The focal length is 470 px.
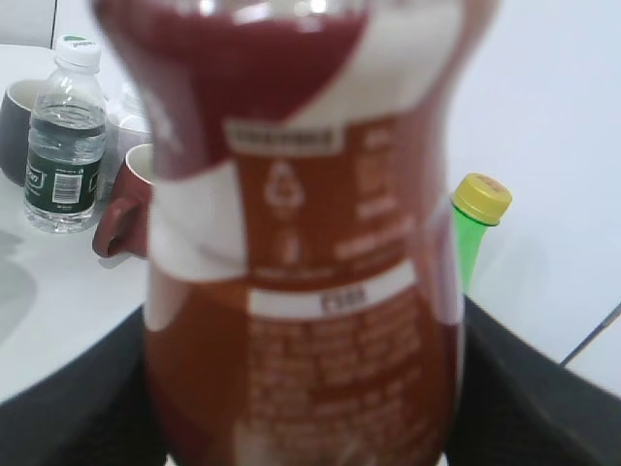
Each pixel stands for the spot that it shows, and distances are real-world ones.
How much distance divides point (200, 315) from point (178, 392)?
13mm

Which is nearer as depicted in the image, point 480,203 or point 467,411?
point 467,411

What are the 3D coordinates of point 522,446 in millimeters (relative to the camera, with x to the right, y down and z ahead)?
(30, 33, 68)

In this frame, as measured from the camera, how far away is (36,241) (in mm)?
499

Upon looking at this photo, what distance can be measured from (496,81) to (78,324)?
49.4 centimetres

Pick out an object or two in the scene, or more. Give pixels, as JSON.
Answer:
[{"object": "coffee bottle", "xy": [302, 292]}]

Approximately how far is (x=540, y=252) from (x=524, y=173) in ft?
0.321

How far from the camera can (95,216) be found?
54.9cm

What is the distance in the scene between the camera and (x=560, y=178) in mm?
532

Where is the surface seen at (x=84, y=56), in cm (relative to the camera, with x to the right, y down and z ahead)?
(-21.7, -15.1, 45.8)

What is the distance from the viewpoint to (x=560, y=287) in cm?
56.1

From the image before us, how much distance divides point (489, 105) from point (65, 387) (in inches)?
21.58

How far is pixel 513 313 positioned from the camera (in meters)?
0.603

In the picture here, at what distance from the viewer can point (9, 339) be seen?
1.310ft

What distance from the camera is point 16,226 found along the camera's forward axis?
1.663ft

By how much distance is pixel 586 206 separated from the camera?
527mm

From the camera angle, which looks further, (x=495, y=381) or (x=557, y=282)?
(x=557, y=282)
